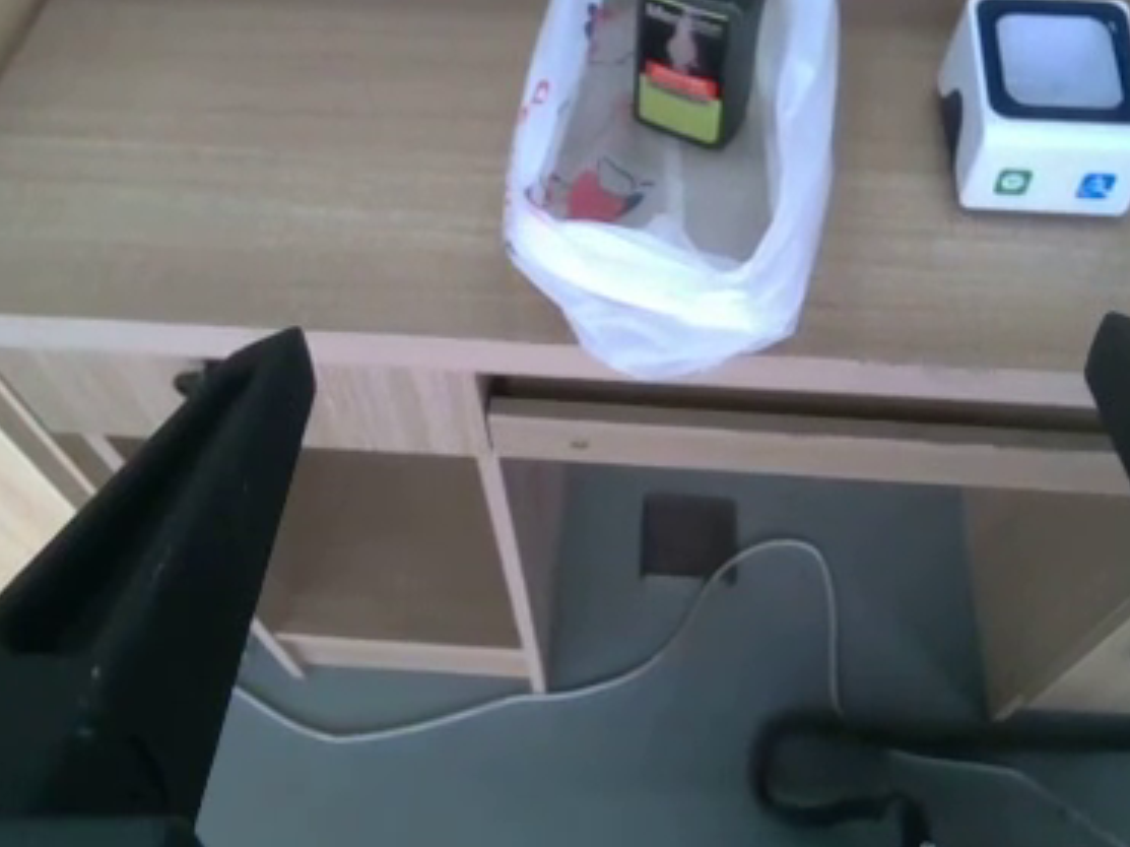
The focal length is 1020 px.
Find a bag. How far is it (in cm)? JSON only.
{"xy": [686, 199], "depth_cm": 57.2}
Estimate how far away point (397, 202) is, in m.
0.57
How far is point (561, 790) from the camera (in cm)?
107.2
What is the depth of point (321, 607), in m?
1.06
